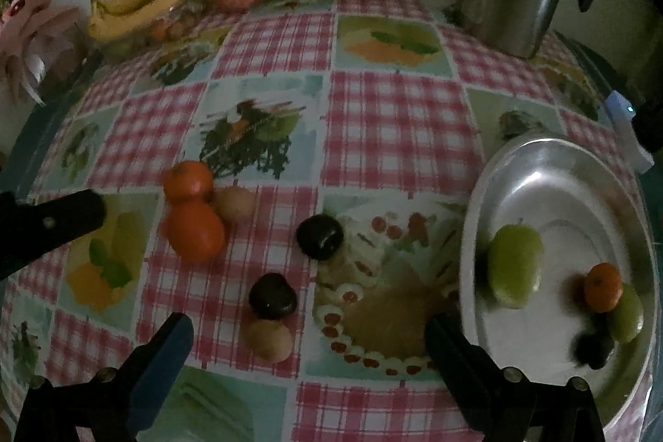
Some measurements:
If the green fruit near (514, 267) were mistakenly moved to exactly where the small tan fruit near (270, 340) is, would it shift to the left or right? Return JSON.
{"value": "left"}
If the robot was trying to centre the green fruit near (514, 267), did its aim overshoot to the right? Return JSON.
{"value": "no"}
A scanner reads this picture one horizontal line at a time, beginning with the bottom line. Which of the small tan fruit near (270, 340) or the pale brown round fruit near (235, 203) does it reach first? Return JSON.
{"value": "the small tan fruit"}
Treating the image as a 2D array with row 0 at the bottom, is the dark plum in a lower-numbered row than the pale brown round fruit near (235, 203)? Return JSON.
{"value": "yes"}
